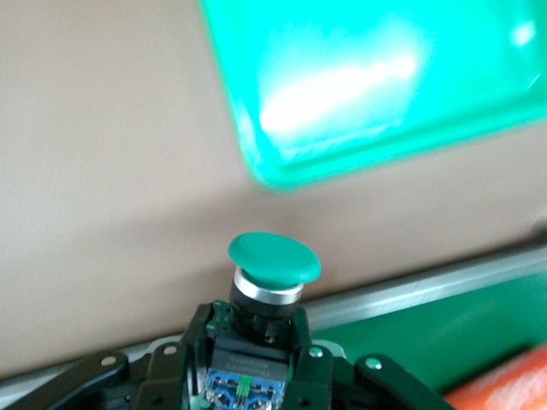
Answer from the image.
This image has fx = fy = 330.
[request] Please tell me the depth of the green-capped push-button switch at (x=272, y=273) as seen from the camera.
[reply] Somewhere near 0.133 meters.
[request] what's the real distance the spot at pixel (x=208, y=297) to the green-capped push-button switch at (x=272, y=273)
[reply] Estimated: 0.178 meters.
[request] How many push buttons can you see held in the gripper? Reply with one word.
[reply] One
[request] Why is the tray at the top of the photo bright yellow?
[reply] It isn't yellow; it's green.
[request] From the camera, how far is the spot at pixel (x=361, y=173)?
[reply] It's about 0.272 meters away.
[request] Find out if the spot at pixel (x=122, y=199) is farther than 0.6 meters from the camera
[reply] no
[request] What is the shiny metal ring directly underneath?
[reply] The shiny metal ring is directly under the round cap of the push button.
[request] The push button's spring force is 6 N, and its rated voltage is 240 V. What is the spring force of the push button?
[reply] 6 N
